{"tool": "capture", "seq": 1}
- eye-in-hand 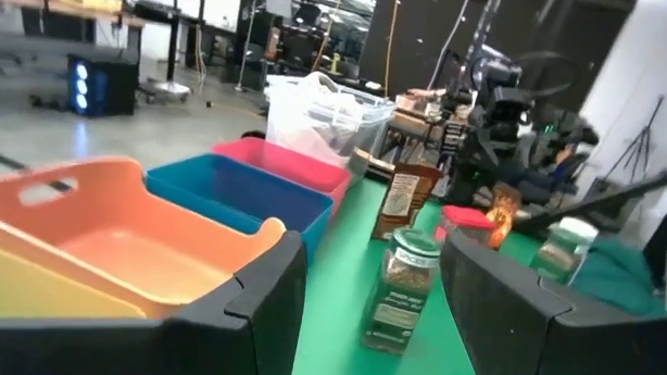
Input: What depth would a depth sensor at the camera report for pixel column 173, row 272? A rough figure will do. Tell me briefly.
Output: The depth is 0.34 metres.
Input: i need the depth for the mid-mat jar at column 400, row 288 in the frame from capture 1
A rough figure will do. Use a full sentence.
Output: The camera is 0.29 metres from the mid-mat jar at column 400, row 288 in the frame from capture 1.
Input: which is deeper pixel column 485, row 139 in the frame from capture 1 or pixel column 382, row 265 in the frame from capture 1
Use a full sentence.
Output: Pixel column 485, row 139 in the frame from capture 1 lies farther out.
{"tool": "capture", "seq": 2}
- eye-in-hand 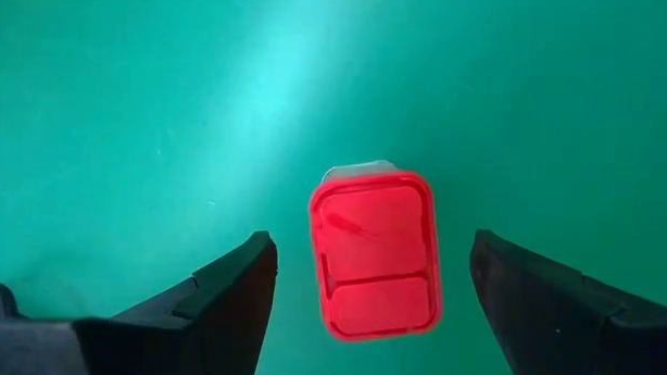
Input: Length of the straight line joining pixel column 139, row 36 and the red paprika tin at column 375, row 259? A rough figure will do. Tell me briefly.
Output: My estimate is 0.20 metres.
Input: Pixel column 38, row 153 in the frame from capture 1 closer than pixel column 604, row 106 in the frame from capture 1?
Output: Yes.
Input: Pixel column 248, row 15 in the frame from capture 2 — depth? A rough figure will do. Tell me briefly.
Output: It's 0.22 metres away.
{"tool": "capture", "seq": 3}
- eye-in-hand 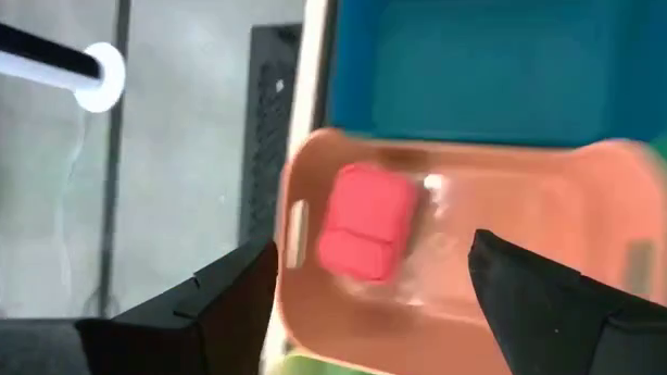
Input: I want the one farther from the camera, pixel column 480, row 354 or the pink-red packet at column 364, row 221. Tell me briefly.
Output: Pixel column 480, row 354 is further.
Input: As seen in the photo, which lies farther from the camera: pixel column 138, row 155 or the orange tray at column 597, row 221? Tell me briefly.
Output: Pixel column 138, row 155, it's more distant.
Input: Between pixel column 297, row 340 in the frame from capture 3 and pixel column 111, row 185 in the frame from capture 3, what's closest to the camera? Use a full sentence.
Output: It looks like pixel column 297, row 340 in the frame from capture 3 is nearer.
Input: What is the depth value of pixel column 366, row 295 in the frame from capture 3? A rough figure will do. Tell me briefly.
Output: Around 0.27 metres.
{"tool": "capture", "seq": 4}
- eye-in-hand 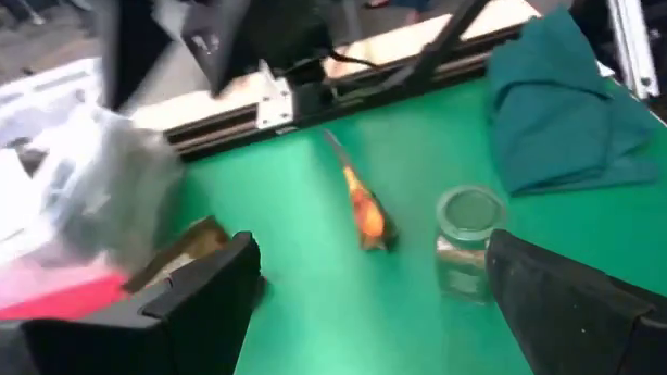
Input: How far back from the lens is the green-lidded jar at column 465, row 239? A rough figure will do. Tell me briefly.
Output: I'd say 0.18 metres.
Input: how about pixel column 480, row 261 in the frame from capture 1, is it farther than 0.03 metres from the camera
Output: Yes.
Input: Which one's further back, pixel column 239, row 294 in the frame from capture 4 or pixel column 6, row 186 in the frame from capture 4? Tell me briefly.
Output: That's pixel column 6, row 186 in the frame from capture 4.
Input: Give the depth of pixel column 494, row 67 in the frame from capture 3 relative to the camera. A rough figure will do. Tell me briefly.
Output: 0.24 metres.
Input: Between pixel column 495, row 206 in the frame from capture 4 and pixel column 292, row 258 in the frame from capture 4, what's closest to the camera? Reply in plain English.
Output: Pixel column 495, row 206 in the frame from capture 4, it seems.
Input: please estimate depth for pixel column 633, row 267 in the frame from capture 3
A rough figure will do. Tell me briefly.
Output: Roughly 0.17 metres.
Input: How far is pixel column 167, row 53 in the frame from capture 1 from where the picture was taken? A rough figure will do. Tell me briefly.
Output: 5.19 metres from the camera.
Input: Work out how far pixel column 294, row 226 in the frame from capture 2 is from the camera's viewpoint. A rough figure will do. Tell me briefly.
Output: Looks like 0.23 metres.
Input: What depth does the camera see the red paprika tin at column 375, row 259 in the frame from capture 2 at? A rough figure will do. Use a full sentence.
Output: The red paprika tin at column 375, row 259 in the frame from capture 2 sits about 0.14 metres away.
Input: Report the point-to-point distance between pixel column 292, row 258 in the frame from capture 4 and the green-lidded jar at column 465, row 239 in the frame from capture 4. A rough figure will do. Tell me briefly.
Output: 0.18 metres or so.
